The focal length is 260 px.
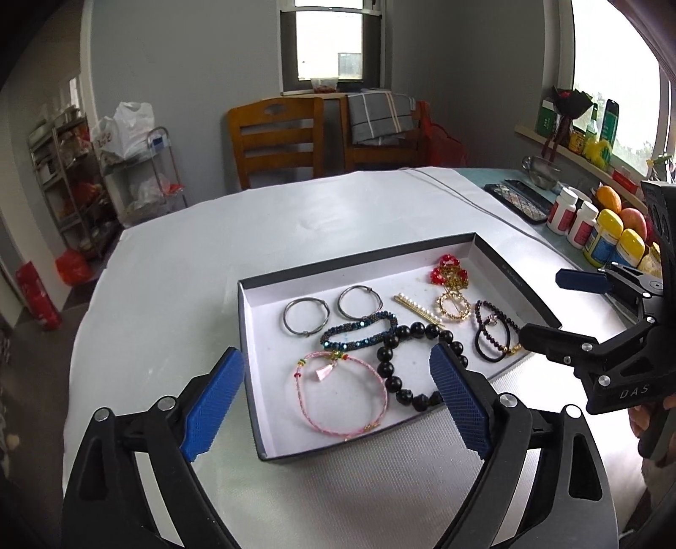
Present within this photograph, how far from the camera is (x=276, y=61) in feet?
2.73

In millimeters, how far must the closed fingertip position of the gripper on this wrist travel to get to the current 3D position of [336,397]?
95

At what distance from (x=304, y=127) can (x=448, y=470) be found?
47.94 inches

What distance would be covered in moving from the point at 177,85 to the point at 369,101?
852 mm

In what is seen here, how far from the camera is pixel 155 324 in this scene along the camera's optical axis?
0.25 metres

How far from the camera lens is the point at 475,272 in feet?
1.01

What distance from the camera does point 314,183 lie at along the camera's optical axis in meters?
0.51

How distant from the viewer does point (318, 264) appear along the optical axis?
264mm

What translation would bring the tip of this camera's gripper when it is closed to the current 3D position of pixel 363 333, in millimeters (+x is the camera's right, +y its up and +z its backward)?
(26, -18, -116)

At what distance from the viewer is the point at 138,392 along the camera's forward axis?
18.9 cm

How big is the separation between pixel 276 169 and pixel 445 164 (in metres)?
0.78

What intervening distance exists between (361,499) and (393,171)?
23.50 inches

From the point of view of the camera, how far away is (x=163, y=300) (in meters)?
0.28

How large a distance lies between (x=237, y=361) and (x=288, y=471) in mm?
120

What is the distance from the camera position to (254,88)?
0.88 meters

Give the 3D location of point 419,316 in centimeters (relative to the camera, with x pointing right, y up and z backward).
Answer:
(8.5, -4.0, -26.0)

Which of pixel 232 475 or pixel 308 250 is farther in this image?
pixel 308 250

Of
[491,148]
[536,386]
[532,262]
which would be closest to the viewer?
[536,386]

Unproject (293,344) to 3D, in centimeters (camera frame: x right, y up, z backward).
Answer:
(-4.2, -6.2, -23.9)

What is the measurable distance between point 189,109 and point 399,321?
119.0 centimetres

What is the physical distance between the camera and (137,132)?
2.108 feet

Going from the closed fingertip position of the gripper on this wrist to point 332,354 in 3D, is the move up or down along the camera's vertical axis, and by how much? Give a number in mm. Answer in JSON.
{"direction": "down", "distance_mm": 32}

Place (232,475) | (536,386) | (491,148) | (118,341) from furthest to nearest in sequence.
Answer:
1. (491,148)
2. (118,341)
3. (536,386)
4. (232,475)

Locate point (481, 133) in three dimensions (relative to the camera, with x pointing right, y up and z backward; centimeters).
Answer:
(67.0, 68.0, -93.9)

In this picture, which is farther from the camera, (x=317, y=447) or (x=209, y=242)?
(x=209, y=242)

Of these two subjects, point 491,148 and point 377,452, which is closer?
point 377,452

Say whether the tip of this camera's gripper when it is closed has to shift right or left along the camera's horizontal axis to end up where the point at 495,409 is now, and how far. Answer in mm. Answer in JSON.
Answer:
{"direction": "right", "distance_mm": 52}
